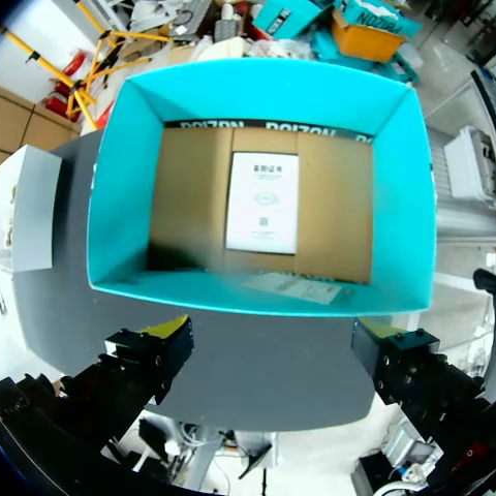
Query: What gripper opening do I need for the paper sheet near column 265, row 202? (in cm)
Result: 11.3 centimeters
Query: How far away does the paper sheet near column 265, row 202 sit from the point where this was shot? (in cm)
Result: 34.5 centimeters
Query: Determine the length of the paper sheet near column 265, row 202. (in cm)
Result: 16.4 centimeters
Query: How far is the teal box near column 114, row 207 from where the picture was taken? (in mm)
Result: 234 millimeters
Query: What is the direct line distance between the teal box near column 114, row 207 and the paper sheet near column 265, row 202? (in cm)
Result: 22.9 centimeters
